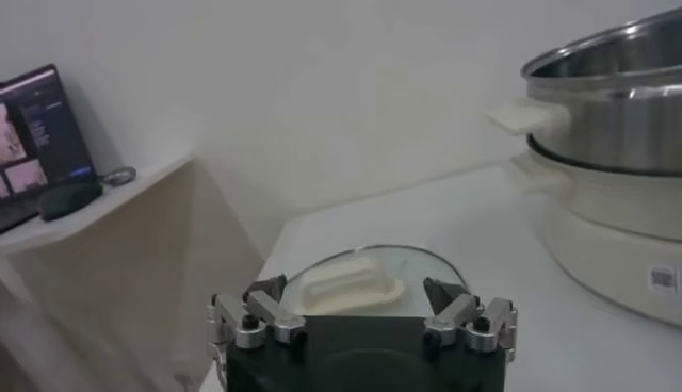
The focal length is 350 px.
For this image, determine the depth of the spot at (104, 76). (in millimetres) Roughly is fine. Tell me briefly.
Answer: The spot at (104, 76) sits about 743 millimetres away.
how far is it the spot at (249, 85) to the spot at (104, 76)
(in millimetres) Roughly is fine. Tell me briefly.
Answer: ~325 millimetres
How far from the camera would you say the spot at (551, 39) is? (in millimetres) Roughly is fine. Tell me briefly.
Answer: 606 millimetres from the camera.
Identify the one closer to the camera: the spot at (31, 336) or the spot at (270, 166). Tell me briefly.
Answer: The spot at (270, 166) sits closer.
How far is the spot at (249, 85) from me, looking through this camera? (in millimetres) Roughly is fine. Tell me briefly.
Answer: About 708 millimetres from the camera.
